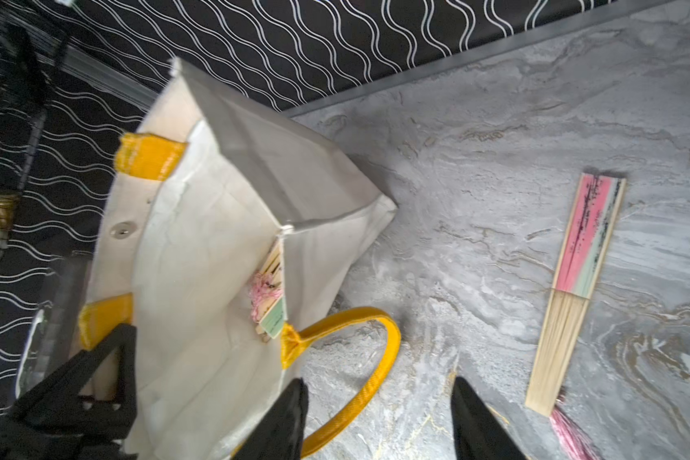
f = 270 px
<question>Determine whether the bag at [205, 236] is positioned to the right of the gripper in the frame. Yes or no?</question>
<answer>No.</answer>
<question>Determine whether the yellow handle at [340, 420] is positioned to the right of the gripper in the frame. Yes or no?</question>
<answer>No.</answer>
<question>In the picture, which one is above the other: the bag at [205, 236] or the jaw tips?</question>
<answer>The bag at [205, 236].</answer>
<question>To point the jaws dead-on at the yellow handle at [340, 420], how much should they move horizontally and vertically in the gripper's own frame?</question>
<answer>Left by 2in, down by 8in.</answer>
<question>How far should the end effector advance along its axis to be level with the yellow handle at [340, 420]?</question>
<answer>5in.</answer>
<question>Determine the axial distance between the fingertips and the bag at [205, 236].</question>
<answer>8in.</answer>
